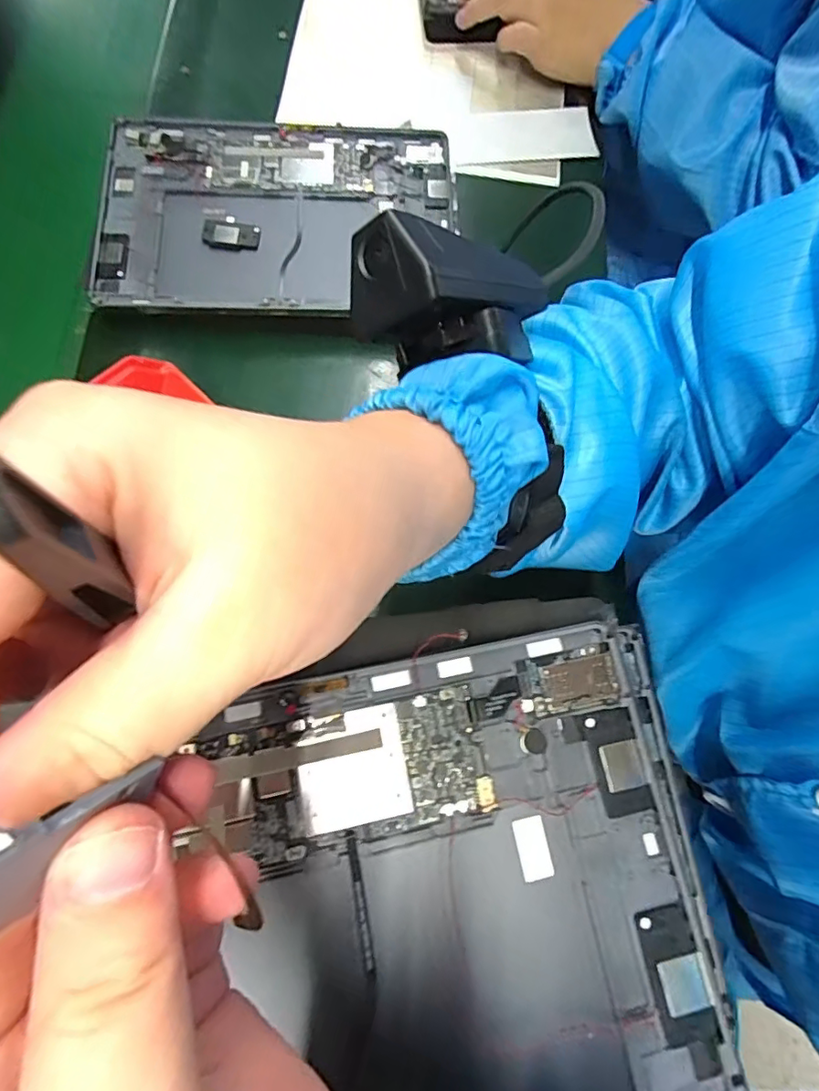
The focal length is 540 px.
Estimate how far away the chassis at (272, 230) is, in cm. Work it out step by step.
Edges: (98, 212), (457, 228)
Real span: about 25.9 cm
Span in the image = sqrt((457 - 98)^2 + (228 - 212)^2) = 359 px
Distance = focal length * real span / span in the image = 540 * 25.9 / 359 = 39.0 cm
